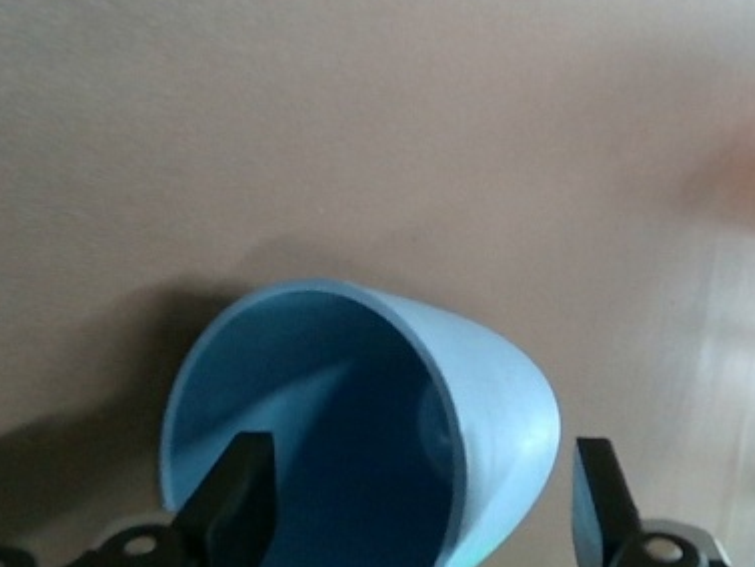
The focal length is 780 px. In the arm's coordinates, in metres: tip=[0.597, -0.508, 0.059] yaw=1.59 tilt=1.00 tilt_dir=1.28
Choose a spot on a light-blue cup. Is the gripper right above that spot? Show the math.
Light-blue cup: pixel (415, 427)
Where the gripper would land: (424, 500)
Error right in the image ≈ 0.061 m
Error up in the image ≈ -0.038 m, ignoring height (the point only appears above the landing spot because of the viewpoint)
Image right, in the arm's axes = (cos(yaw), sin(yaw)) = (cos(1.59), sin(1.59)) = (-0.019, 1.000)
Image up, in the arm's axes = (-sin(yaw), cos(yaw)) = (-1.000, -0.019)
Move = error right · image right + error up · image up = 0.061 · (-0.019, 1.000) + (-0.038) · (-1.000, -0.019) = (0.037, 0.062) m
Goal = tip + move = (0.597, -0.508) + (0.037, 0.062) = (0.634, -0.446) m
Distance to move = √(0.037² + 0.062²) = 0.072 m
Lined up (within 0.02 m)? 0.072 ≥ 0.02, so no
